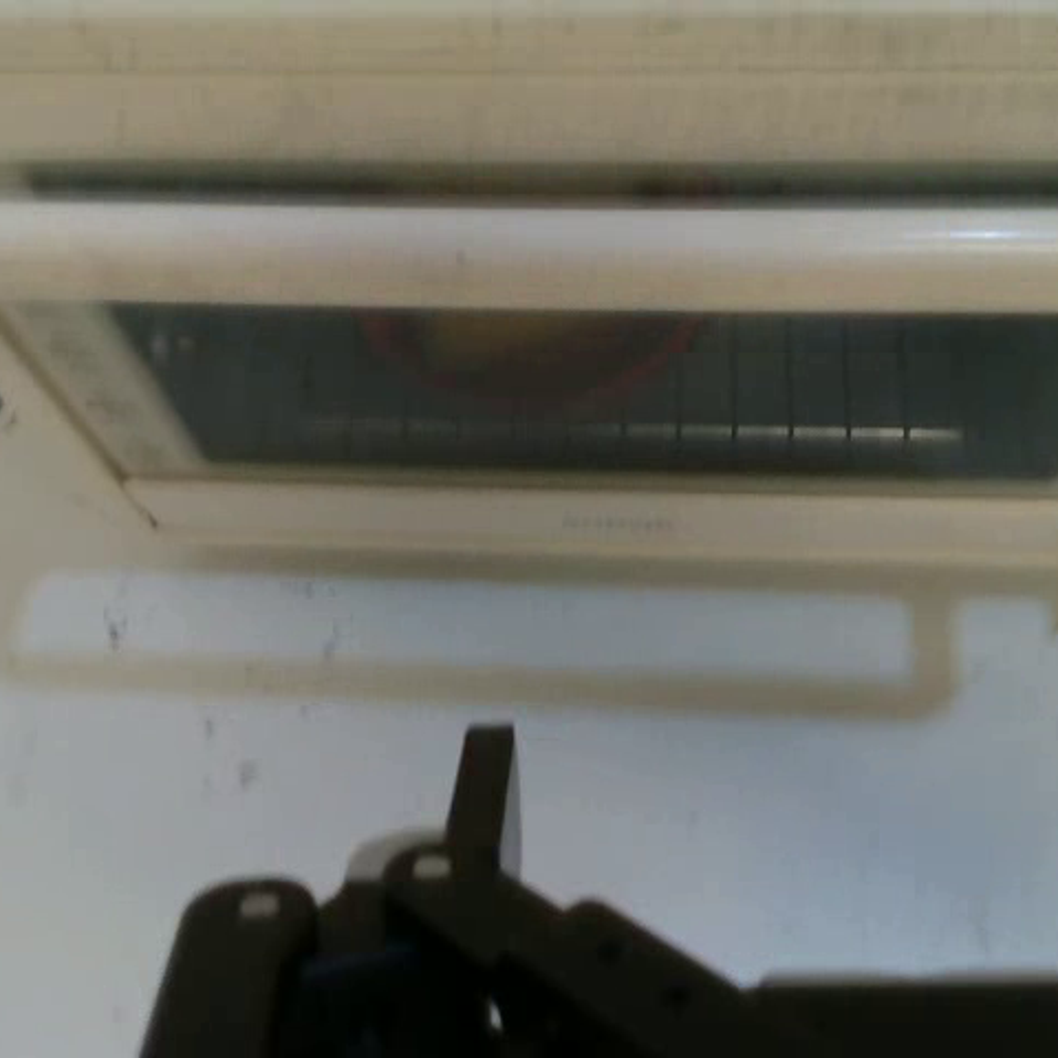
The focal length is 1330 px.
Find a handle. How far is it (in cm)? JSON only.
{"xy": [618, 258], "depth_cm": 29.8}
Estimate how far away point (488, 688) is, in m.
0.56
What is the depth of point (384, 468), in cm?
51.1
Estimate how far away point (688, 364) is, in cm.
47.9
